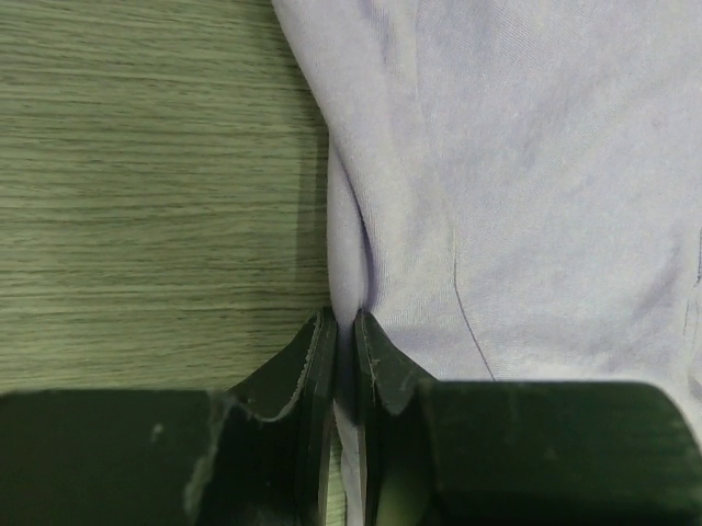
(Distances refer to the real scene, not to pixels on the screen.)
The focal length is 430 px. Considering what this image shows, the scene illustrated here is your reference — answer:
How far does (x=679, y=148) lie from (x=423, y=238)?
0.426 ft

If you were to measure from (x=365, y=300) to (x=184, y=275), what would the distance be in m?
0.062

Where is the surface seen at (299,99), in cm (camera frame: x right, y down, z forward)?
(-1.7, -5.6, 14.3)

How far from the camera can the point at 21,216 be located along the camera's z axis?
4.84 inches

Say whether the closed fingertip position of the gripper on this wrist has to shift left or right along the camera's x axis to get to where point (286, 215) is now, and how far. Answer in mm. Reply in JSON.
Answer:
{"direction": "left", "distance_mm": 19}

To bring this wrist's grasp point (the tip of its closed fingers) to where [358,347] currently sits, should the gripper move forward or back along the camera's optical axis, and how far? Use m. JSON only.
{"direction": "back", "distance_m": 0.045}

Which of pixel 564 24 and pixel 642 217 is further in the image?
pixel 642 217

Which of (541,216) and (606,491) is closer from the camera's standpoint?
(606,491)

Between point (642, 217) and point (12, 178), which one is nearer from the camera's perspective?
point (12, 178)

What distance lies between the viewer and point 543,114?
16.6cm

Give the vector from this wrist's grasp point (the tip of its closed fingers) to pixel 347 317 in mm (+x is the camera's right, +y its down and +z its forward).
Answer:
(2, 0, 2)

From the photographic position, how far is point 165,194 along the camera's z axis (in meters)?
0.134

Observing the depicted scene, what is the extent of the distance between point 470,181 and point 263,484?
0.457 ft

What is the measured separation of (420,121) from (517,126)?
0.040 meters

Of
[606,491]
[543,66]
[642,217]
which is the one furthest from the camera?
[642,217]

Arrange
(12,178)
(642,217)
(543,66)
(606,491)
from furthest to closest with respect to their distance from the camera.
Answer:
1. (642,217)
2. (543,66)
3. (12,178)
4. (606,491)

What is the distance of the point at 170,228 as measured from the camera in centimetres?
13.5

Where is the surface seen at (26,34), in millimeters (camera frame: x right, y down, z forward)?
(-91, -65, 120)

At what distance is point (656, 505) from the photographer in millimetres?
29

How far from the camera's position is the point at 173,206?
0.135 meters

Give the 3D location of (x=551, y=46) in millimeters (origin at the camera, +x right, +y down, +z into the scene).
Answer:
(77, -84, 164)

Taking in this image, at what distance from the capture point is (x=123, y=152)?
0.424 ft

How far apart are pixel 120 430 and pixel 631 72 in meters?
0.217

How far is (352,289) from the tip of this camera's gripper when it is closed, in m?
0.010

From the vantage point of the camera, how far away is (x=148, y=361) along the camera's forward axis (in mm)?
137

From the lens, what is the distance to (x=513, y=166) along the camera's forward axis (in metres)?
0.165

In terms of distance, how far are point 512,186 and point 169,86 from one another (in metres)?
0.126
